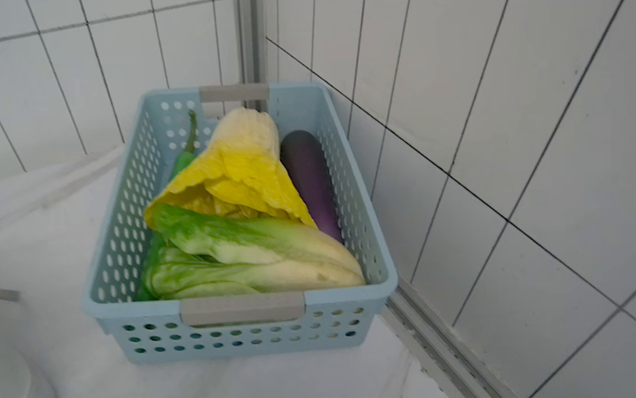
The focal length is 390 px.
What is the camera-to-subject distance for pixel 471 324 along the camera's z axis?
362 mm

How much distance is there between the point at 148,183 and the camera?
15.34 inches

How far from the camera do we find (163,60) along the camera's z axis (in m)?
0.488

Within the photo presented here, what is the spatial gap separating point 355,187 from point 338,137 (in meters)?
0.073

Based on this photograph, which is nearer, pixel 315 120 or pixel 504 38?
pixel 504 38

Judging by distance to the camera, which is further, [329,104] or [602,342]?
[329,104]

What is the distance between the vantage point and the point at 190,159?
16.22 inches

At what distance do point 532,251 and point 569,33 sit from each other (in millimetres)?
131

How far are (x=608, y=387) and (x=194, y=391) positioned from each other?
28.7 cm

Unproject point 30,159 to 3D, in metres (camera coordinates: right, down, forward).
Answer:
(-0.362, -0.047, 0.457)

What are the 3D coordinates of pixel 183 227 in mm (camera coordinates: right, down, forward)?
(-98, 19, 269)

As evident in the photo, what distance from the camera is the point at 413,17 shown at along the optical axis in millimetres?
350

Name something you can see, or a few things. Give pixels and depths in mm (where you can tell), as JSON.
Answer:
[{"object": "yellow cabbage", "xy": [243, 170], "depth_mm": 320}, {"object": "green pepper", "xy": [186, 153]}, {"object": "purple eggplant", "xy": [310, 176], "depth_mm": 408}, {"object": "pale blue perforated basket", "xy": [243, 335], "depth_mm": 269}, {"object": "green-and-white cabbage", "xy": [262, 260], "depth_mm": 269}]

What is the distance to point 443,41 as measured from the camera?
0.330 m

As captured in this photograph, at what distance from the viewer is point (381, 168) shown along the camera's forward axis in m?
0.422

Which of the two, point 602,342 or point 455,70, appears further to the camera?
point 455,70

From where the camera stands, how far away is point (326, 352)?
0.303 metres

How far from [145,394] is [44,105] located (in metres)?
0.357
